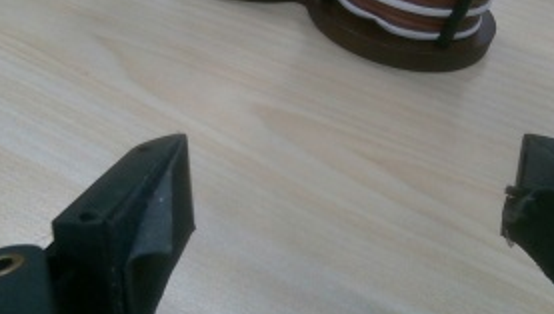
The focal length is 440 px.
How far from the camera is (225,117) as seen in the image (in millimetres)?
178

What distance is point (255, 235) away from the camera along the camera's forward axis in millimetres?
142

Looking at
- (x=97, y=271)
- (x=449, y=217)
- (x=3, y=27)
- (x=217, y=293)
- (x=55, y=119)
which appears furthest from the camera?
(x=3, y=27)

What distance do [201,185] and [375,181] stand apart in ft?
0.20

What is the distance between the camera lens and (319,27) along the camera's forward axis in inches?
8.90

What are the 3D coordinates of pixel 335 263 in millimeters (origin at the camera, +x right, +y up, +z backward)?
(18, -33, -136)

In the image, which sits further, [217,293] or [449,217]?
[449,217]

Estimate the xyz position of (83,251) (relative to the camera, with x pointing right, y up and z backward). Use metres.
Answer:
(-0.028, -0.013, -0.066)

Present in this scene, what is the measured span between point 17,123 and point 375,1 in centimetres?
15.9

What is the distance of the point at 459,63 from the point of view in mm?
209

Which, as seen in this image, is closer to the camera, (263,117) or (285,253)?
(285,253)

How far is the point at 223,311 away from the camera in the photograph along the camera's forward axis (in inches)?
4.92

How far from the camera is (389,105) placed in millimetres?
189

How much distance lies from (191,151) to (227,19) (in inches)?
3.69

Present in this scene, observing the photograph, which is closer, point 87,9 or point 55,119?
point 55,119

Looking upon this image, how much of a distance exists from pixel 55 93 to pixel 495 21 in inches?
9.53

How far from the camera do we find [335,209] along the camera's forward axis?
0.15 meters

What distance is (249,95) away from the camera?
18.8 centimetres

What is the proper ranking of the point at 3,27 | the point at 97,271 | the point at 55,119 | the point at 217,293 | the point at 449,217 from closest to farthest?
the point at 97,271 < the point at 217,293 < the point at 449,217 < the point at 55,119 < the point at 3,27

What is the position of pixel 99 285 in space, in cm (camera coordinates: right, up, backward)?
(-2.6, -1.9, -6.7)

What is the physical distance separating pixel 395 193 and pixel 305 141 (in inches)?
1.58

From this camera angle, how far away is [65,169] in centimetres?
15.6
